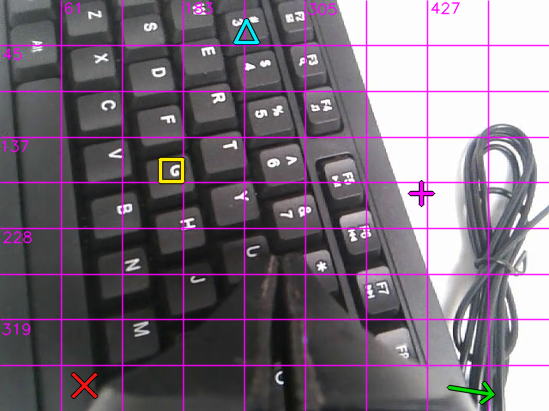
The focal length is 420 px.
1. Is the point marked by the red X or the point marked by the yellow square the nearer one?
The point marked by the red X, I think.
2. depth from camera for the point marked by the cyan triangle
Its depth is about 6.3 inches.
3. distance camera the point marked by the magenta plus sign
About 6.8 inches.
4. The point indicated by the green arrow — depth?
It's about 5.6 inches away.
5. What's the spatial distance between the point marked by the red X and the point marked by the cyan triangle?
I'd say 5.1 inches.
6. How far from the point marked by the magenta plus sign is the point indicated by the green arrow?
~2.9 inches
